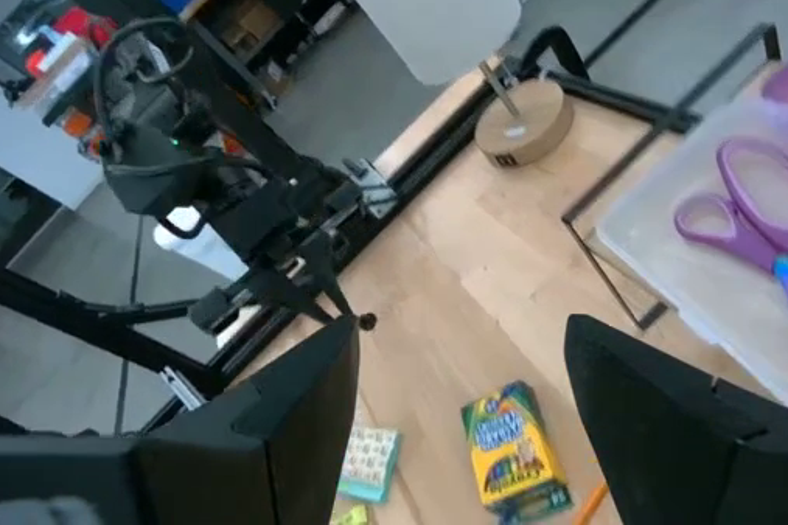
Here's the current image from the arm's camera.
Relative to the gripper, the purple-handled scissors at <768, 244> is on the right.
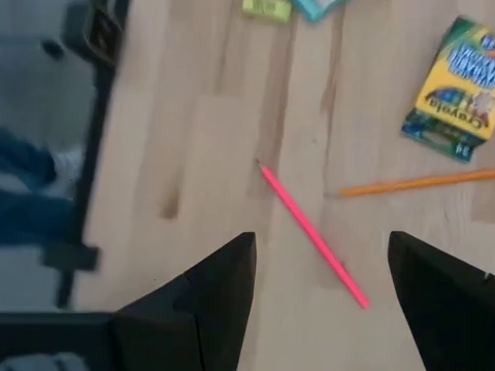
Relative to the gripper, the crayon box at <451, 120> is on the right.
